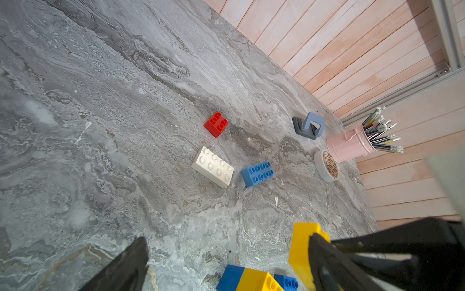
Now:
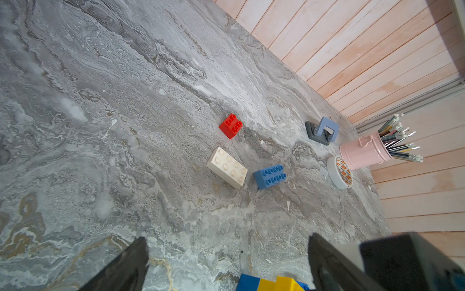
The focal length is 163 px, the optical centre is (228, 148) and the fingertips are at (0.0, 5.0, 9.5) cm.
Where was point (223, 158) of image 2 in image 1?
[208, 157]
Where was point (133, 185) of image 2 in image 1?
[112, 191]
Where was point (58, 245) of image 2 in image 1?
[26, 261]
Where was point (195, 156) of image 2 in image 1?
[179, 156]
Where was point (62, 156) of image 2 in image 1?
[29, 164]
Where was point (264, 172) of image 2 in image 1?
[251, 169]
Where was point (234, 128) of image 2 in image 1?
[219, 126]
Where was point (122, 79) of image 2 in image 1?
[96, 78]
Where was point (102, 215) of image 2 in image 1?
[77, 226]
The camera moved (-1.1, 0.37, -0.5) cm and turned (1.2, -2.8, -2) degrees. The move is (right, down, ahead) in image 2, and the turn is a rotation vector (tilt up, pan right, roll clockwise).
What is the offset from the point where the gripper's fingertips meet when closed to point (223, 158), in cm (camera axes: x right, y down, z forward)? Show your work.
Same point in image 1: (208, 157)
Lens distortion: small
Without the rotation = (208, 157) rotated by (-1.2, 2.8, 2) degrees = (216, 160)
Parallax in x = 216 - 223 = -7 px, too small to triangulate
Depth ≈ 25.9 cm
Right of the camera ≈ -0.8 cm
Down from the camera ≈ 1.4 cm
Offset = (right, down, depth) - fingertips = (-0.8, 1.4, 25.9) - (0.0, 5.0, 9.5) = (-0.8, -3.6, 16.4) cm
Would closing now pinch that exact spot? no
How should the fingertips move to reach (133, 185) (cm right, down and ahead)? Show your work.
Same point in image 1: (112, 191)
Lens distortion: small, but non-square pixels can throw off triangulation
Depth ≈ 19.5 cm
Right of the camera ≈ -11.3 cm
Down from the camera ≈ 4.1 cm
Offset = (right, down, depth) - fingertips = (-11.3, 4.1, 19.5) - (0.0, 5.0, 9.5) = (-11.3, -0.9, 10.0) cm
Would closing now pinch that exact spot? no
